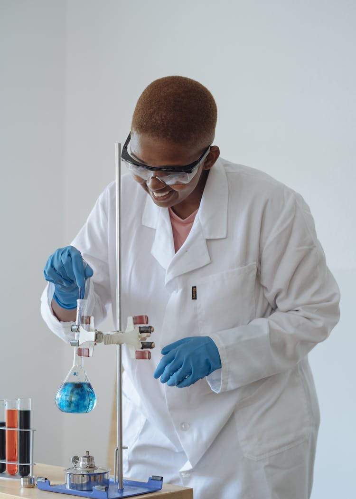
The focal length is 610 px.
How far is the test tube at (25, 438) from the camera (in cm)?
141.7
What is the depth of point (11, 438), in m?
1.466
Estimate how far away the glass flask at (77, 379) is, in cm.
128.4
